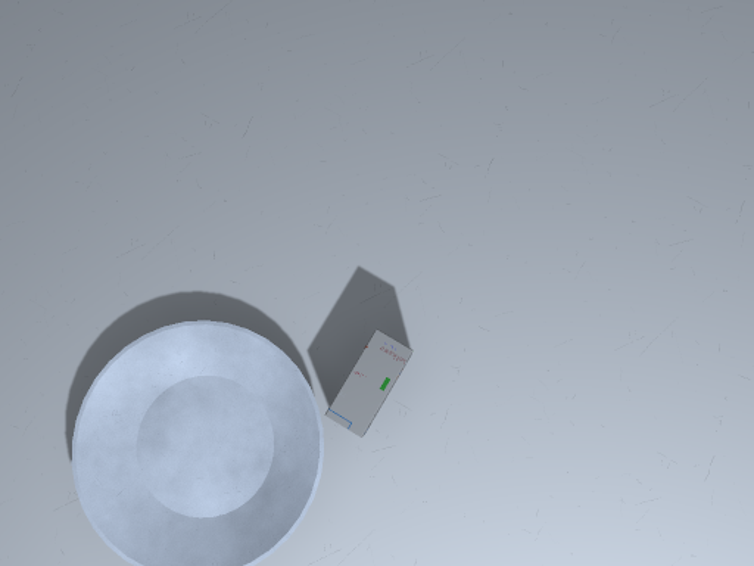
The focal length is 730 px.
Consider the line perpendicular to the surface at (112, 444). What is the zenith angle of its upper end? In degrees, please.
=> 30 degrees
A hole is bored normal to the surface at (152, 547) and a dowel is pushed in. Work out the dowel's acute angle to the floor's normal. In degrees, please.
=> 33 degrees
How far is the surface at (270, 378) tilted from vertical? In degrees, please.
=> 59 degrees
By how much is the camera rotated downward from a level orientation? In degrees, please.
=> 81 degrees
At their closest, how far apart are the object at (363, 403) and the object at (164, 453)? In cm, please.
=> 0.6 centimetres
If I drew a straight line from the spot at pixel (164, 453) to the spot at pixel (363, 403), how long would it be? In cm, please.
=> 16.2 centimetres
